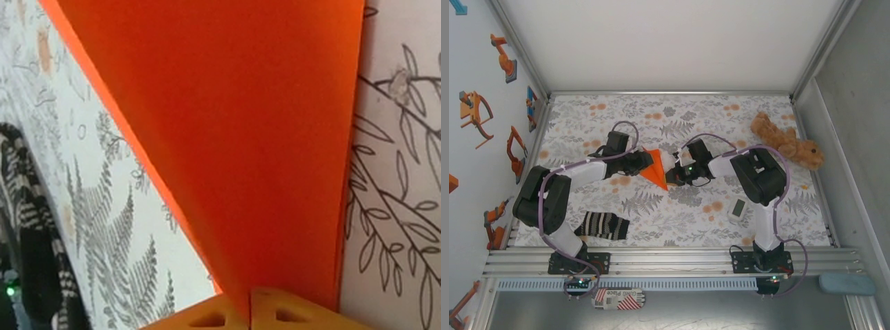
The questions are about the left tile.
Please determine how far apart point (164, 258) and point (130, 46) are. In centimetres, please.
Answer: 10.1 cm
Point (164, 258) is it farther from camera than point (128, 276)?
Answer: Nope
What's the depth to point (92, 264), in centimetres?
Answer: 24.2 cm
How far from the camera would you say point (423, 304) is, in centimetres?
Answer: 7.0 cm
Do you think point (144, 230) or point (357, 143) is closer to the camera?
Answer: Point (357, 143)
